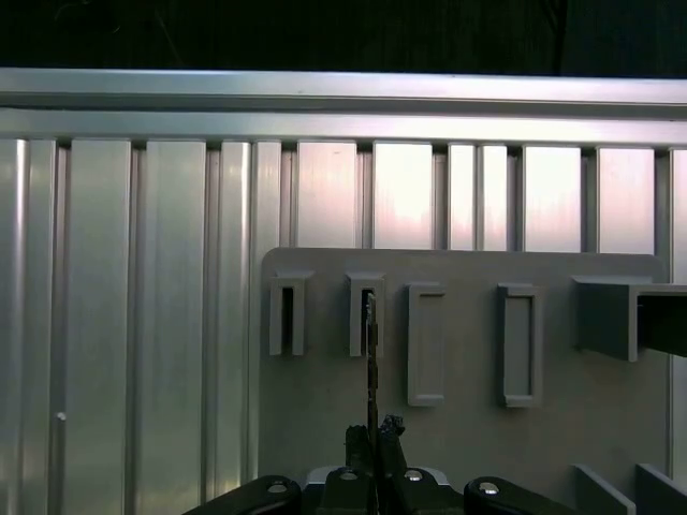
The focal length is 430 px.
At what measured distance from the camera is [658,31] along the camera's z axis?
1016 millimetres

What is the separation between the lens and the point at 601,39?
3.313 ft

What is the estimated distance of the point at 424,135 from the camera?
8.67 inches

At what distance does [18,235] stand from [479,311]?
0.24 metres

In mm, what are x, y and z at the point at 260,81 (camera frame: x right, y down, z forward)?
(-42, -94, 219)

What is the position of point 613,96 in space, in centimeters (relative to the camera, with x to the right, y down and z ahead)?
(14.2, -8.8, 22.1)

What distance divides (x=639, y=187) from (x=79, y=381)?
309 mm

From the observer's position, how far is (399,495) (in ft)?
0.32

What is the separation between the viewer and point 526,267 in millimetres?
215

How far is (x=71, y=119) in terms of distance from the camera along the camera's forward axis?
219mm

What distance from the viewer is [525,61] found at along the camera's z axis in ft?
3.24

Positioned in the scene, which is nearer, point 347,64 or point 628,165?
point 628,165

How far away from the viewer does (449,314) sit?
0.21 m

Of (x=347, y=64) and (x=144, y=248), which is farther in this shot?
(x=347, y=64)

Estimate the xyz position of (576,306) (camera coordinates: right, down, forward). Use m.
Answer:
(0.119, 0.022, 0.215)

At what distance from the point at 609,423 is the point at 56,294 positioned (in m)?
0.29

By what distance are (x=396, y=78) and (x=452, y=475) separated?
0.20 metres

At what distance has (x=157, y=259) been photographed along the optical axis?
21.9cm

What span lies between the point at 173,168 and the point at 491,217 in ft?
0.55

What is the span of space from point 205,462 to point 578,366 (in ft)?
0.65

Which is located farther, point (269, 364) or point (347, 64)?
point (347, 64)
